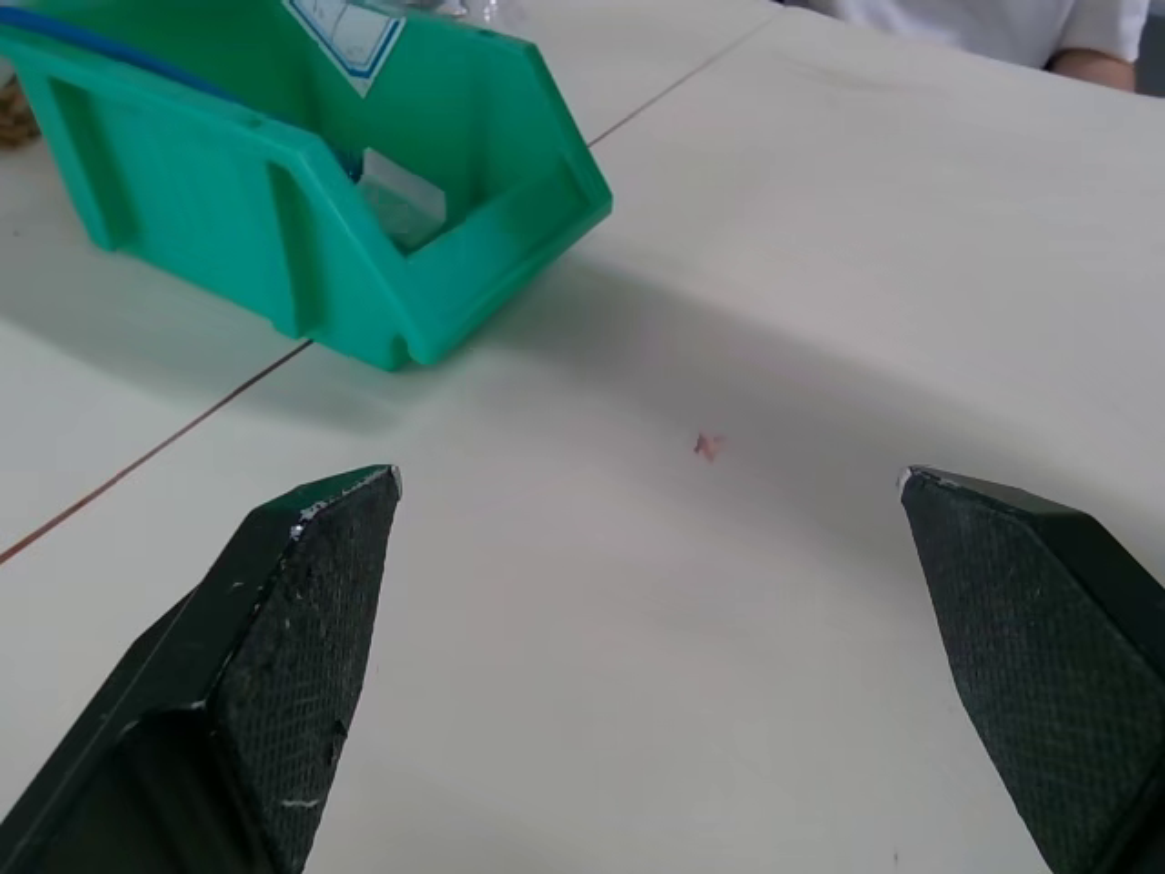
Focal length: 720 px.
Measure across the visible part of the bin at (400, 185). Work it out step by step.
Real size ≈ 19.2 cm
Edges: (64, 185), (608, 185)
Size in the image = 608 − 64 = 544 px
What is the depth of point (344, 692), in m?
0.079
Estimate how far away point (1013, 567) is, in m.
0.077
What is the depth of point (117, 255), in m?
0.269
